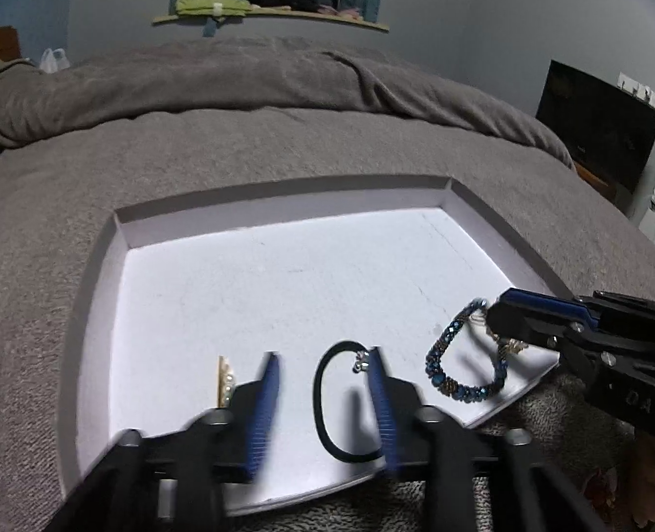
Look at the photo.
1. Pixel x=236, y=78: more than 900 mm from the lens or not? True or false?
False
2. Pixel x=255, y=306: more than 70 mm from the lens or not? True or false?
True
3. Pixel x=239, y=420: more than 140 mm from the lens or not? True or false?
False
